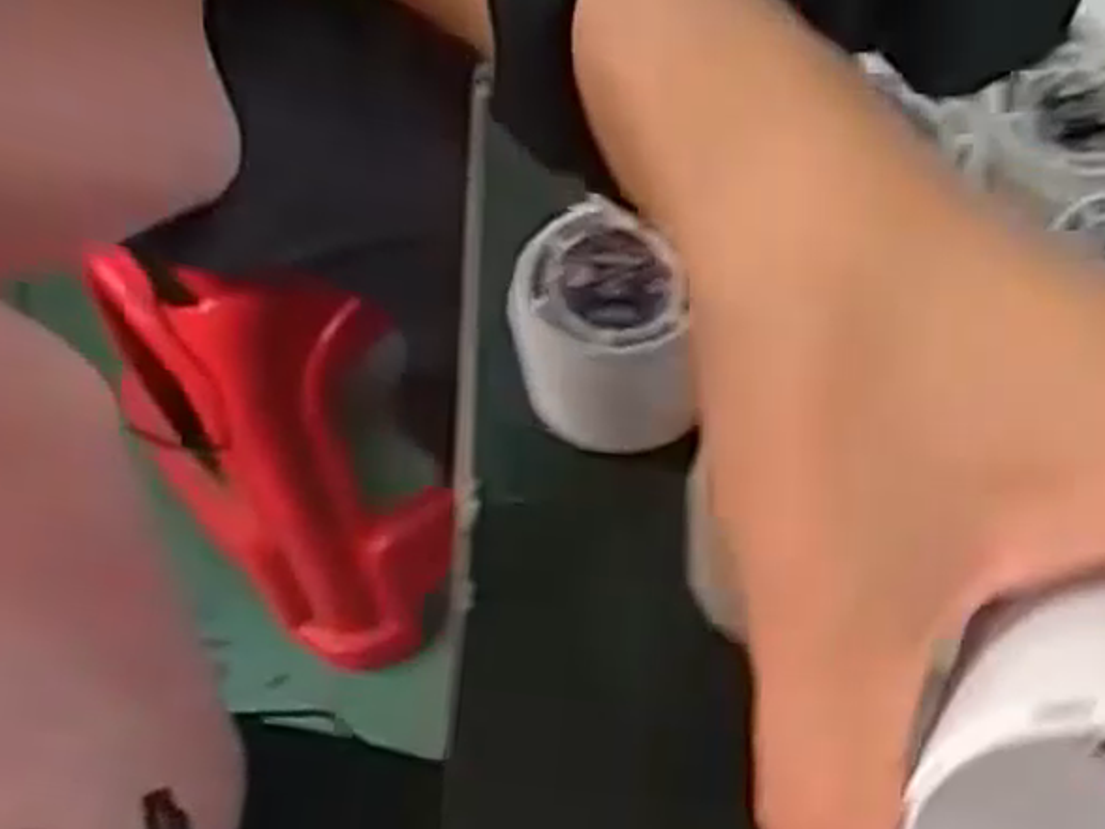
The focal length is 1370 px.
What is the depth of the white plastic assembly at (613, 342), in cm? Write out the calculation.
Edge pixels: (600, 200), (602, 455)
Actual span ≈ 7.6 cm
Span in pixels = √((602 - 600)² + (455 - 200)²) = 255 px
Distance = focal length × actual span / span in pixels = 1370 × 7.6 / 255 = 40.8 cm
